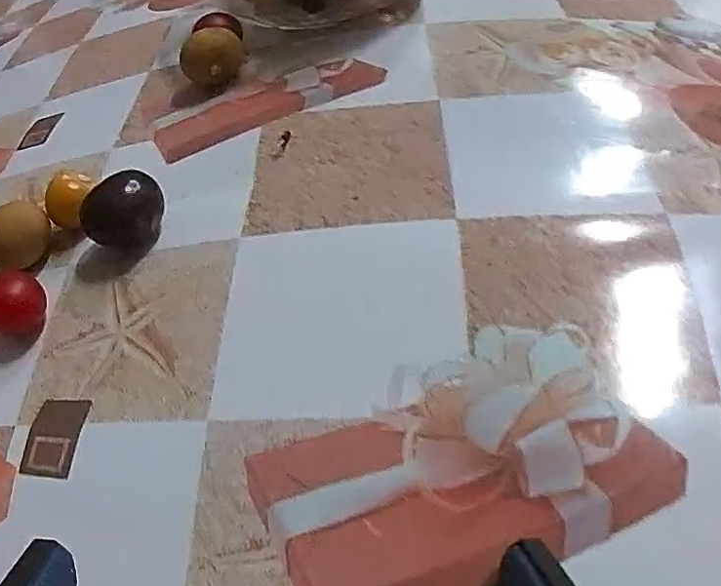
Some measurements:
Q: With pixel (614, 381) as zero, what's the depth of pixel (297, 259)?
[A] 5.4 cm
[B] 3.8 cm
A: B
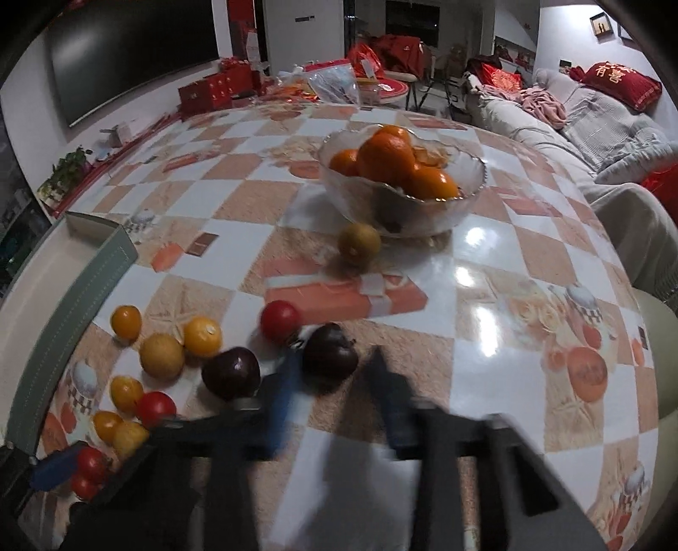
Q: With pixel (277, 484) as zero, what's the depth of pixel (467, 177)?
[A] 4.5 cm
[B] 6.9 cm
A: B
